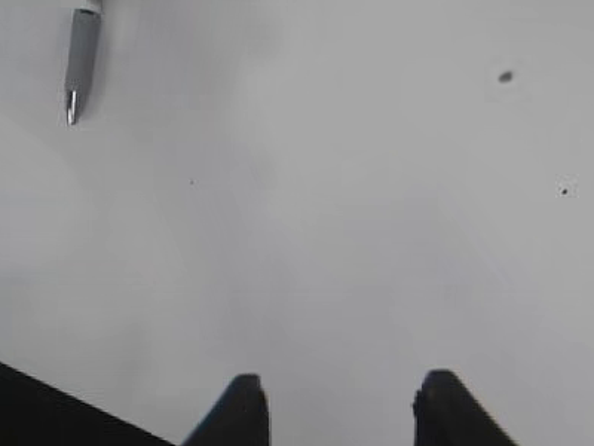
1. How far is the point at (201, 434) from me, looking through this camera?
That's 94 millimeters.
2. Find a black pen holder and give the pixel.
The camera can't see the black pen holder from here.
3. Where in the image do you see the pen, and how far from the camera (in mm)?
(86, 37), 368 millimeters
